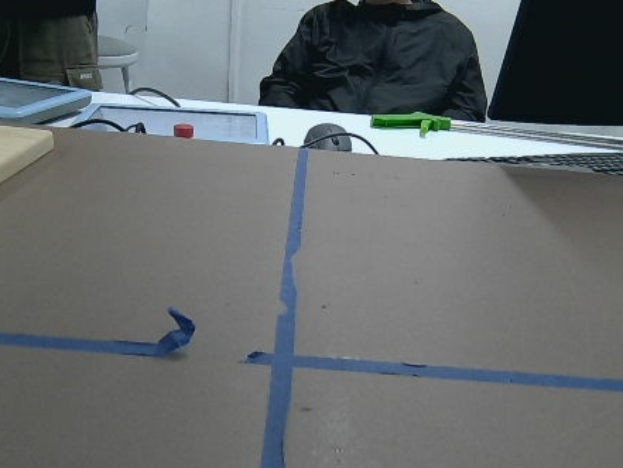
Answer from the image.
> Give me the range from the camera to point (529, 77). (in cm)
72.3 cm
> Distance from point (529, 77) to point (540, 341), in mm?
441 mm
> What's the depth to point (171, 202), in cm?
50.9 cm
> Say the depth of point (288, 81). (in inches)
70.6 in
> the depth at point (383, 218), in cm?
52.3 cm
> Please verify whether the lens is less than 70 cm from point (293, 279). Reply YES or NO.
YES
